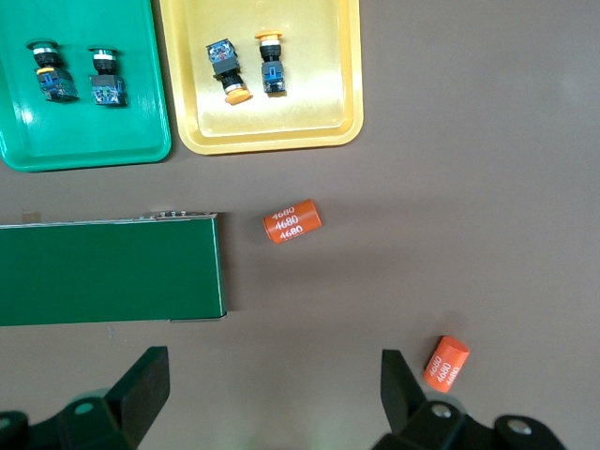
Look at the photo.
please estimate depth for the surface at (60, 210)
I'd estimate 56.8 cm.
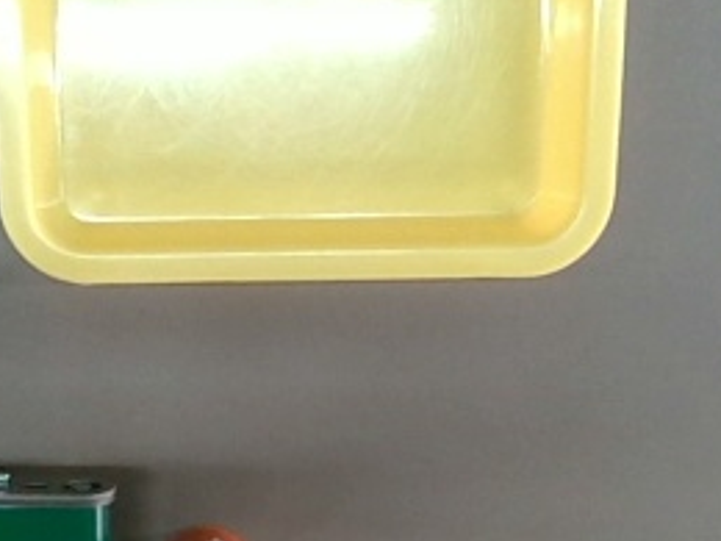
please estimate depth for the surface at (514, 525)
I'd estimate 52.2 cm.
